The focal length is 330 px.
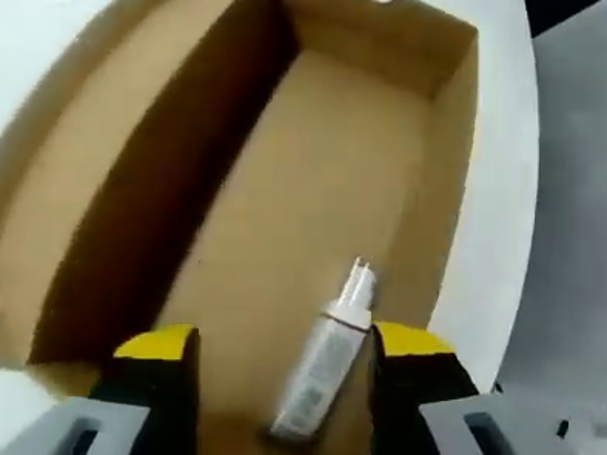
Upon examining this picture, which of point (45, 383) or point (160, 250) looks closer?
point (45, 383)

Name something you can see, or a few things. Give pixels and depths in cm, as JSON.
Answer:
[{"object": "open box", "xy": [242, 204], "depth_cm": 21.8}, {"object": "small bottle", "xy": [322, 357], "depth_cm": 17.3}]

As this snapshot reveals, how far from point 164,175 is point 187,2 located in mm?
152

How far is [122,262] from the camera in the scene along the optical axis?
0.161m

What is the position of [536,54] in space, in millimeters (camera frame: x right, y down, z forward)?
(311, -208, 298)

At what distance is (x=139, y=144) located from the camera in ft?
0.464

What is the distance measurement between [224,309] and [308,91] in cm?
17.4

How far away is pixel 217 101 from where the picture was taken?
0.195 meters

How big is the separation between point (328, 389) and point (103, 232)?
0.146m

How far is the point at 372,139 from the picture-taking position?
9.32 inches

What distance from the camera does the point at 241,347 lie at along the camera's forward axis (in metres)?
0.195

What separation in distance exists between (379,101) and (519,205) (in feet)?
0.505

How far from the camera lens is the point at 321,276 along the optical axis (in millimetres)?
210

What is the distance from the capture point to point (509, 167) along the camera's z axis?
246mm

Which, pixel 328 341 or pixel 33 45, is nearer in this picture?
pixel 328 341

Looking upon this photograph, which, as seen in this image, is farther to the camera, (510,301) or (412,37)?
(510,301)

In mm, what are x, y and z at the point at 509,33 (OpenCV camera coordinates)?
(267, -231, 296)

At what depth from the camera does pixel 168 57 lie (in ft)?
0.503
